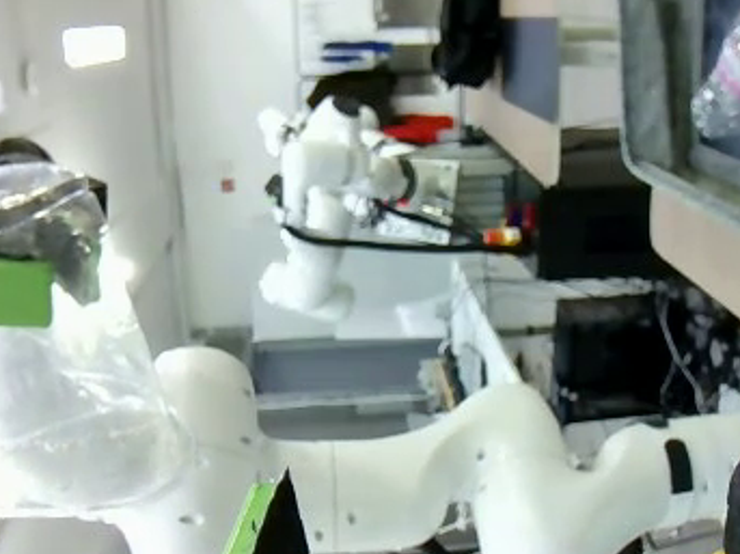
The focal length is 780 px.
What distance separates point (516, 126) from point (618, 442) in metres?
1.355

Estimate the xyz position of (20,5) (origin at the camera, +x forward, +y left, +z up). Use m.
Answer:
(3.079, 1.553, 1.170)

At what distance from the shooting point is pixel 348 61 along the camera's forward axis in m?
5.481

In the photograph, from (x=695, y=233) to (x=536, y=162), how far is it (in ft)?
3.582

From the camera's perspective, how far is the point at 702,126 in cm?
64.2

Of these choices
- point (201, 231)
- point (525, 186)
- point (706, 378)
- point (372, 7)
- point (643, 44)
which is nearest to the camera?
point (643, 44)

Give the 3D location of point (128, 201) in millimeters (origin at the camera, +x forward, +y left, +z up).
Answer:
(4640, 1479, 455)

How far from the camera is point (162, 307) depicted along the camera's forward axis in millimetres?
5364

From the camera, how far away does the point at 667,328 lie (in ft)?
8.315

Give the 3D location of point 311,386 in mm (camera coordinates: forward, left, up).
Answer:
(5372, 407, -753)

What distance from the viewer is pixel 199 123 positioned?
5.643 meters

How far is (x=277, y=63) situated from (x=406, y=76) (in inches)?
36.90

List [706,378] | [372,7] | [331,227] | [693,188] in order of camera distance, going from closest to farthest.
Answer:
1. [693,188]
2. [331,227]
3. [706,378]
4. [372,7]

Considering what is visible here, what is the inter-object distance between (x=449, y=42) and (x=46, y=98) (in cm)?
217.7

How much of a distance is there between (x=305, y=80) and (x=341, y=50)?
0.342m

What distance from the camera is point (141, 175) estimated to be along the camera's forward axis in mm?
4894

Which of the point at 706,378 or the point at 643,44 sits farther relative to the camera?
the point at 706,378

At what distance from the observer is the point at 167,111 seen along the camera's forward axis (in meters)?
5.577

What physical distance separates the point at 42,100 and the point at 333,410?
2.856 meters

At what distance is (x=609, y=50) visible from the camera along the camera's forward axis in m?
1.939

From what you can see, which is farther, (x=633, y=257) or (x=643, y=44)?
(x=633, y=257)

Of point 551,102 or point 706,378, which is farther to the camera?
point 706,378

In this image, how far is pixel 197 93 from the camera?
219.66 inches
